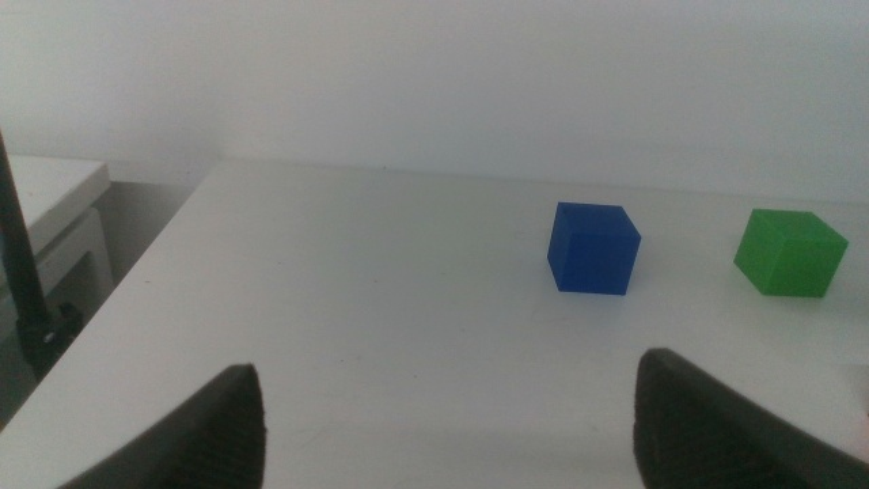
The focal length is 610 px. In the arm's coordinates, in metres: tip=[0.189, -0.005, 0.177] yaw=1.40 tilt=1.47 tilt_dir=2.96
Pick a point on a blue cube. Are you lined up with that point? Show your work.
Blue cube: pixel (595, 237)
Going straight down, the gripper lands: below the image
Offset right in the image ≈ 0.119 m
Offset up in the image ≈ 0.297 m
Image right, in the arm's axes = (cos(yaw), sin(yaw)) = (cos(1.40), sin(1.40)) = (0.170, 0.985)
Image up, in the arm's axes = (-sin(yaw), cos(yaw)) = (-0.985, 0.170)
Move = offset right * image right + offset up * image up = 0.119 * (0.170, 0.985) + 0.297 * (-0.985, 0.170) = (-0.272, 0.168) m
Goal = tip + move = (0.189, -0.005) + (-0.272, 0.168) = (-0.083, 0.163) m
Length of the move = sqrt((-0.272)^2 + 0.168^2) = 0.320 m
Lined up (within 0.02 m)? 0.320 >= 0.02, so no
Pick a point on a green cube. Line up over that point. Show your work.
Green cube: pixel (792, 246)
Going straight down, the gripper lands: below the image
Offset right in the image ≈ 0.269 m
Offset up in the image ≈ 0.306 m
Image right, in the arm's axes = (cos(yaw), sin(yaw)) = (cos(1.40), sin(1.40)) = (0.170, 0.985)
Image up, in the arm's axes = (-sin(yaw), cos(yaw)) = (-0.985, 0.170)
Move = offset right * image right + offset up * image up = 0.269 * (0.170, 0.985) + 0.306 * (-0.985, 0.170) = (-0.256, 0.317) m
Goal = tip + move = (0.189, -0.005) + (-0.256, 0.317) = (-0.067, 0.312) m
Length of the move = sqrt((-0.256)^2 + 0.317^2) = 0.407 m
Lined up before moving (within 0.02 m)? 0.407 >= 0.02, so no
